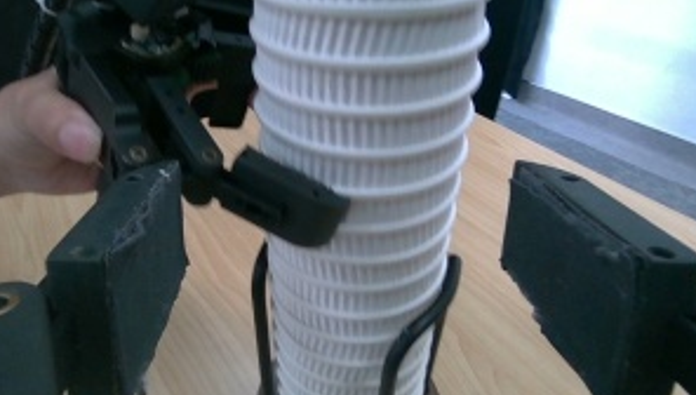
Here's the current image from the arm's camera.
* **the point at (74, 358) camera distance (inches):** 3
* **range the point at (377, 367) to the point at (76, 356) (inches):** 7
* **the point at (74, 358) distance from the point at (257, 292) (inches):** 7
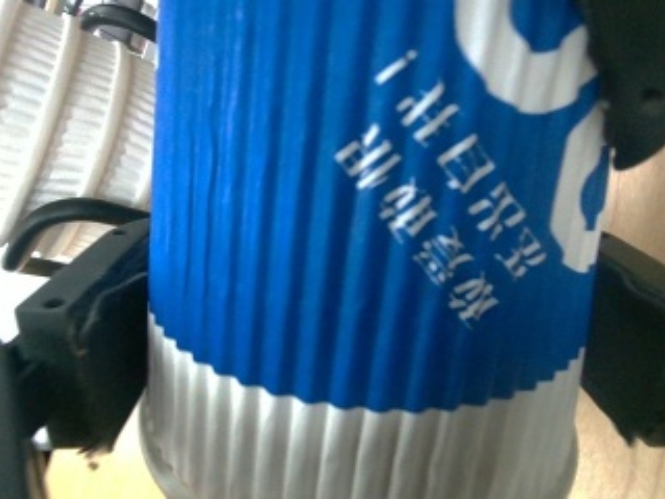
* **the point at (125, 285) camera distance (inches):** 3
* **range the point at (262, 36) to the point at (134, 238) (inches):** 2
* **the point at (125, 285) distance from the point at (96, 435) (inches):** 1
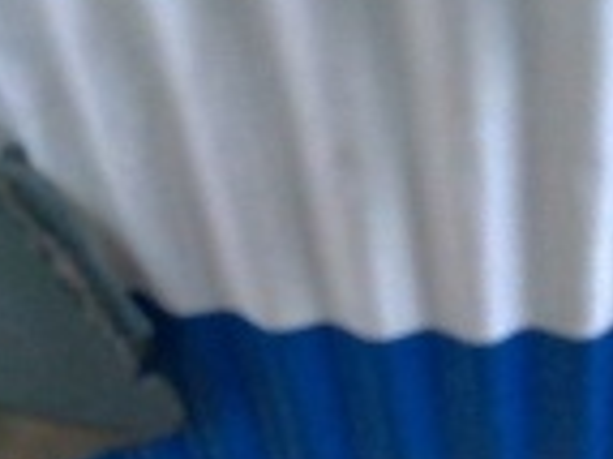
* **the point at (593, 371) camera distance (inches):** 2
* **range the point at (469, 392) to the point at (280, 32) (inches):** 1
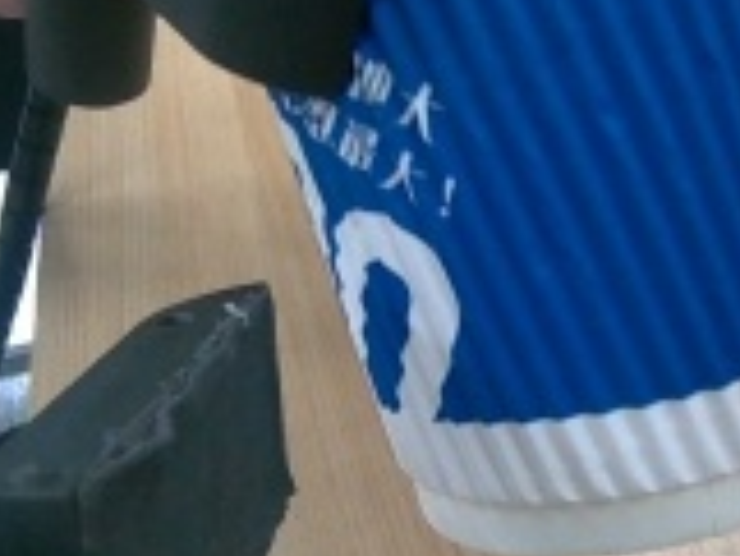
* **the point at (700, 438) camera distance (inches):** 3
